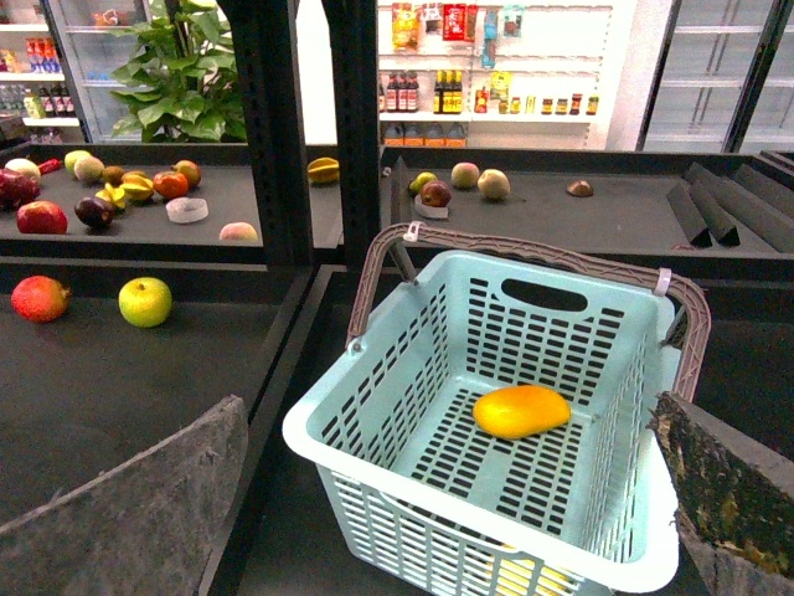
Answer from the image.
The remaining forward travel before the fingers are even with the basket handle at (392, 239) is 35 centimetres.
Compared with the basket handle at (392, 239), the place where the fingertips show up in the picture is lower.
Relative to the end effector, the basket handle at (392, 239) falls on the left.
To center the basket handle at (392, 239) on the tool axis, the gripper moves 1 centimetre to the left and 11 centimetres down.
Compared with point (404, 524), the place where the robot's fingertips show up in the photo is higher.
